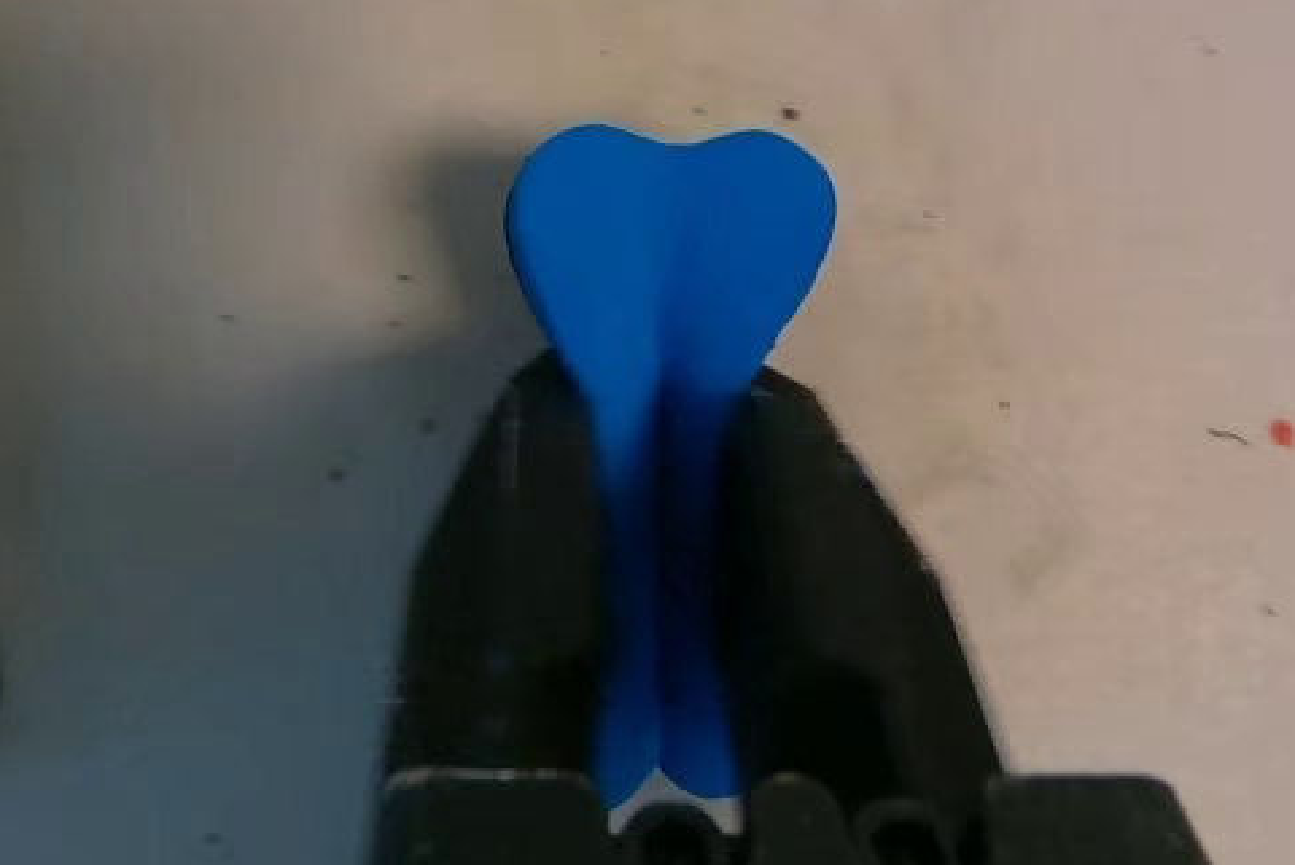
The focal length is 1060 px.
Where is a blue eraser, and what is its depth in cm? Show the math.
Location: (671, 246)
Edge pixels: (645, 781), (675, 143)
Size in the image = sqrt((675 - 645)**2 + (781 - 143)**2) = 639 px
Physical size ~ 6.3 cm
Distance = focal length * physical size / size in the image = 1060 * 6.3 / 639 = 10.5 cm
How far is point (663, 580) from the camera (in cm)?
10.6
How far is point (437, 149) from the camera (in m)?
0.120
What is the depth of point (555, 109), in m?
0.120
